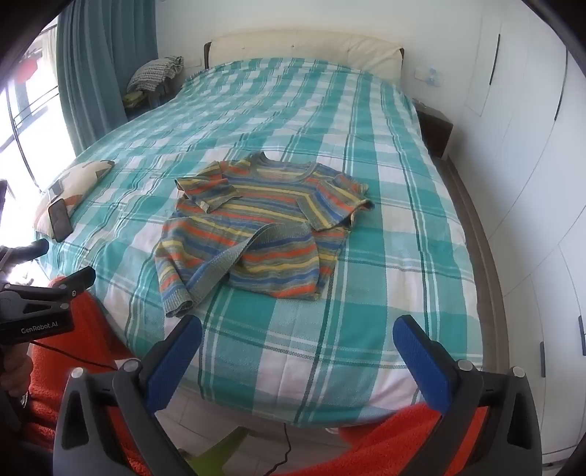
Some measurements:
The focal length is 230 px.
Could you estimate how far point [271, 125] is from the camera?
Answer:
About 76 centimetres from the camera.
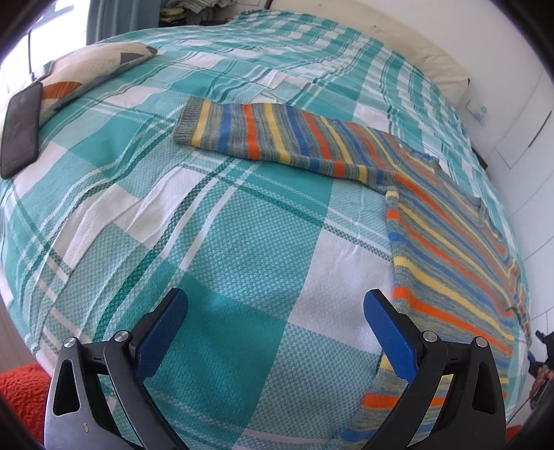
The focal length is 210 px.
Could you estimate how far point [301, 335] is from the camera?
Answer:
About 11 centimetres from the camera.
